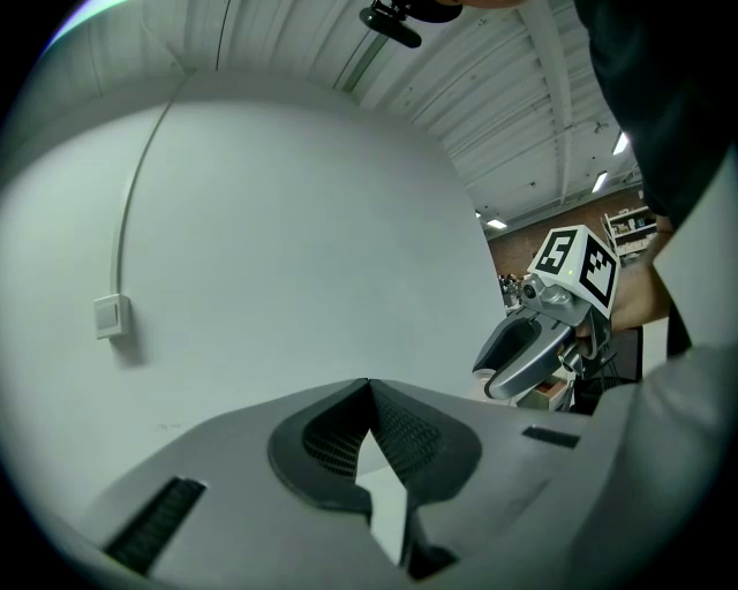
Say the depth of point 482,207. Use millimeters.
3279 millimeters
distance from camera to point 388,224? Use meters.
0.675 meters
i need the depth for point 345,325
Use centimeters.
50.3 centimeters
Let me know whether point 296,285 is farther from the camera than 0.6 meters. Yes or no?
no
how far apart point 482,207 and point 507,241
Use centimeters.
253.2 centimeters
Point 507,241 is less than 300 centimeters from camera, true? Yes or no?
no
